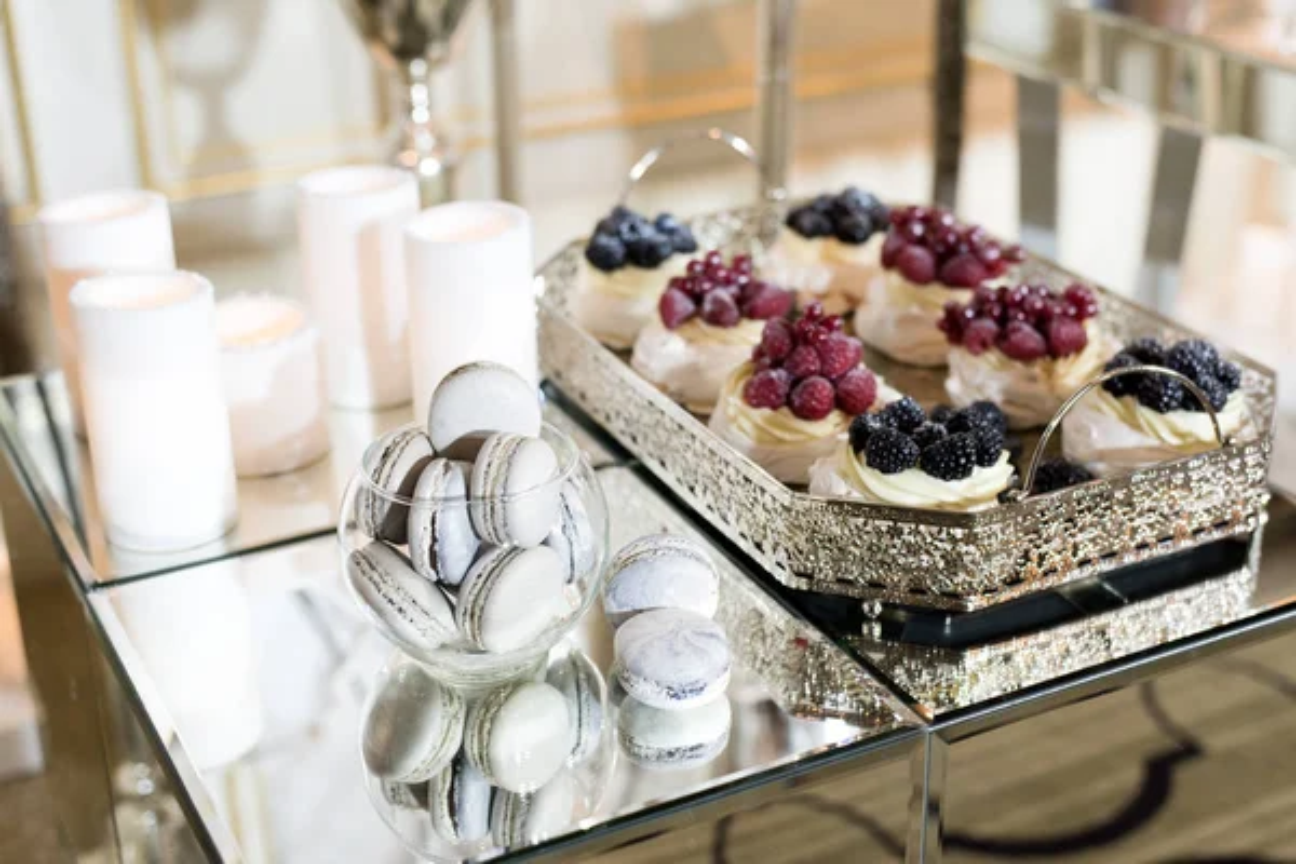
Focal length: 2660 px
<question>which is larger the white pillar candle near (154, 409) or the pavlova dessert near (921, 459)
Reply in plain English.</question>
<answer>The white pillar candle is bigger.</answer>
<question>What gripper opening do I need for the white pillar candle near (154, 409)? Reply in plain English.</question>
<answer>It's about 0.065 m across.</answer>
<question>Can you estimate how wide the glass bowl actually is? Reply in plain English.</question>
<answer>Close to 0.112 m.</answer>
